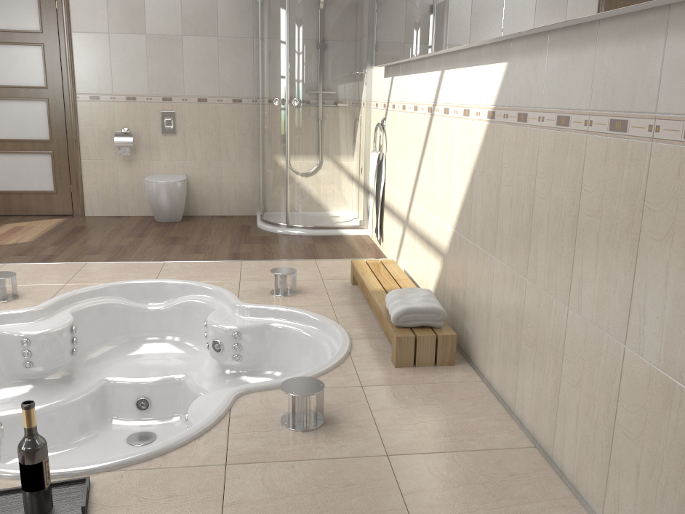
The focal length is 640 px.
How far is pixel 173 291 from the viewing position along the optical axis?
3.80m

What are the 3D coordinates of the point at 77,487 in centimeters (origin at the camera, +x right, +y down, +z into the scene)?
(-74, 65, 182)

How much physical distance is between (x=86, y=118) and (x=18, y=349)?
304 centimetres

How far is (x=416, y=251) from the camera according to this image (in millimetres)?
3695

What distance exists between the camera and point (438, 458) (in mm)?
2016

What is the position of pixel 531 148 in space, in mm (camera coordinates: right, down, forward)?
(628, -360, 2139)

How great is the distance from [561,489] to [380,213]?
3.06 m

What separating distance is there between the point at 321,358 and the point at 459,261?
810 mm

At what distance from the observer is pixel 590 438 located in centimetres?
178

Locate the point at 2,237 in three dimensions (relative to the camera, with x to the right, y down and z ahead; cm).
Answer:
(-258, -15, 491)

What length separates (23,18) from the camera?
17.7 ft

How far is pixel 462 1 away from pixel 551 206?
41.3 inches

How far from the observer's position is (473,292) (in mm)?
2735

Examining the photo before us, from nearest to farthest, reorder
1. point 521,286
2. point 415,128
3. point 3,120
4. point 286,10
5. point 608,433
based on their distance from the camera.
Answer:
point 608,433 → point 521,286 → point 415,128 → point 286,10 → point 3,120

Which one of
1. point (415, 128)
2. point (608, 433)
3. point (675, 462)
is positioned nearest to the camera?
point (675, 462)

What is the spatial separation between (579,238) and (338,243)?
10.4 feet

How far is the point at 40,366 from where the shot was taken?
10.5 feet

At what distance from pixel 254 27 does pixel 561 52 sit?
419 cm

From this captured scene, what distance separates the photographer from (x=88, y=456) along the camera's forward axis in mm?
3160

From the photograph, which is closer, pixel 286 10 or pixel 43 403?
pixel 43 403

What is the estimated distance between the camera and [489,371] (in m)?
2.55

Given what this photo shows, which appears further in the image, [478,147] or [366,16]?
[366,16]
